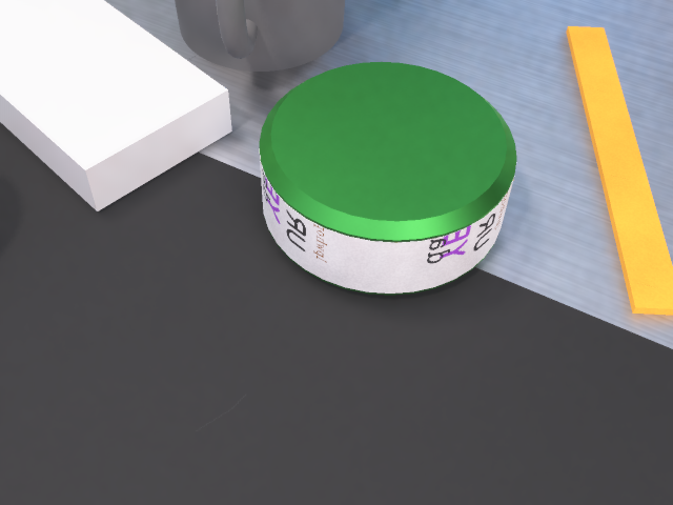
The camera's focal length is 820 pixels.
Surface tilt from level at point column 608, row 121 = 0°
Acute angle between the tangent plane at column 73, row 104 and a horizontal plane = 0°
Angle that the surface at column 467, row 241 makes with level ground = 90°
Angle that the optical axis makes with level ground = 50°
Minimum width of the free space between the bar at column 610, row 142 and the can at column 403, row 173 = 40 millimetres
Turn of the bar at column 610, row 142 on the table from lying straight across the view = 88°
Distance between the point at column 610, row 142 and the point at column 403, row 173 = 105 millimetres
